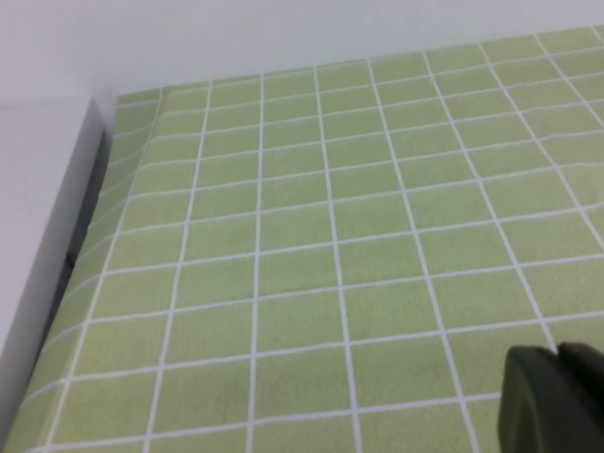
pixel (488, 17) depth estimate: 61.0 cm
lens-to-pixel (414, 385) distance: 31.3 cm
shallower of pixel (58, 230) and pixel (428, 12): pixel (58, 230)
depth reading for pixel (119, 137): 59.9 cm
pixel (291, 307) range from camera: 37.1 cm
pixel (229, 104) z distance from camera: 60.5 cm
distance from pixel (58, 230) to pixel (291, 307): 24.3 cm
